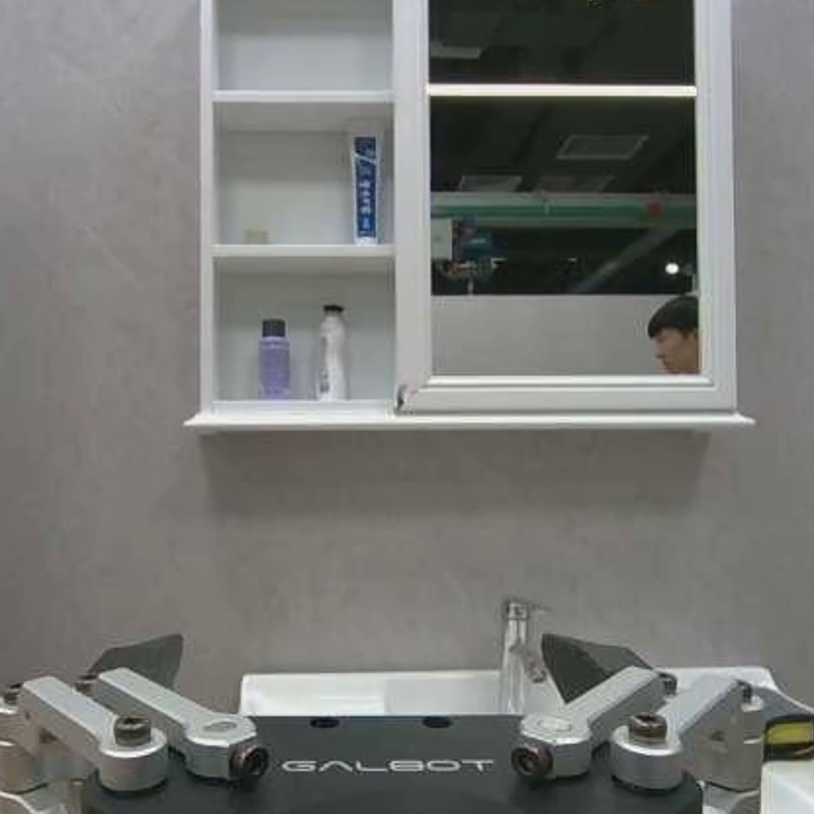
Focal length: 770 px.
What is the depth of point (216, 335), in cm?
113.5
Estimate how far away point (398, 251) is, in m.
1.09
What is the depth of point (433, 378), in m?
1.09
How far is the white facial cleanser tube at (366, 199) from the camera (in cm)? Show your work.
Actual size ≈ 18.6 cm
Edges: (366, 124), (366, 245)
Apparent size = 245 - 124 = 121 px
Depth = focal length × actual size / apparent size = 770 × 18.6 / 121 = 118.4 cm
